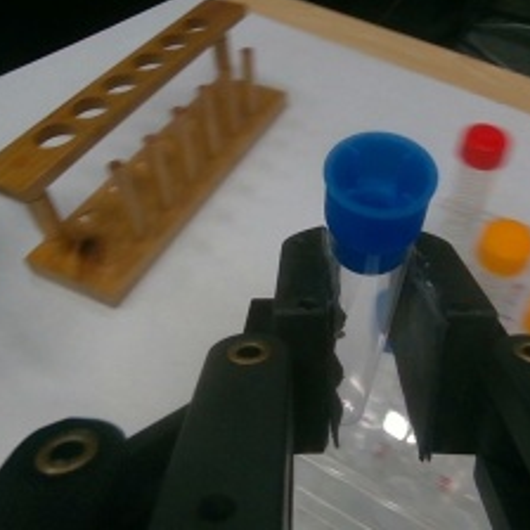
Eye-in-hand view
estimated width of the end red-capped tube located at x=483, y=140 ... 0.02 meters
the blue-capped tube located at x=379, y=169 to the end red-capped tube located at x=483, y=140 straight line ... 0.17 meters
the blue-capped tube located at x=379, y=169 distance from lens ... 0.06 meters
